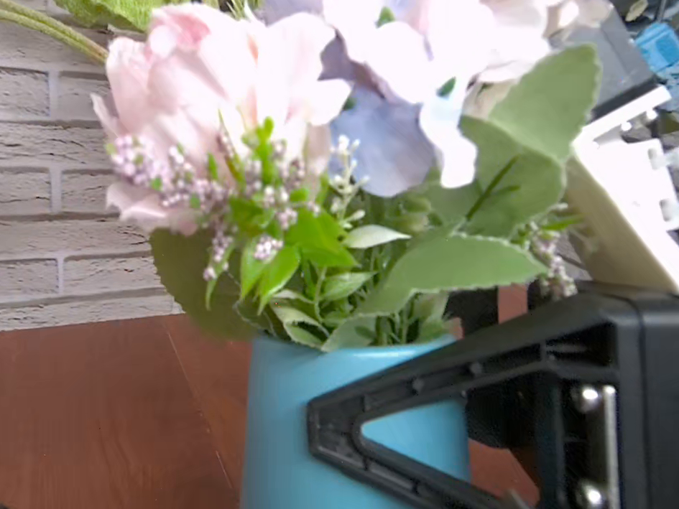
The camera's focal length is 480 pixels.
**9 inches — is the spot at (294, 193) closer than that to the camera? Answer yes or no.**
yes

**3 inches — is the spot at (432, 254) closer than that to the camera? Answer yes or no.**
no

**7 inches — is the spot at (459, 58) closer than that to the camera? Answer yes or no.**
yes

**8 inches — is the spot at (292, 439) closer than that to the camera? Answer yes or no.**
yes

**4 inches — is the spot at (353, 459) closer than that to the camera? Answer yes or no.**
no

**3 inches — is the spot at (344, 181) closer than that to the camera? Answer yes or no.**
no

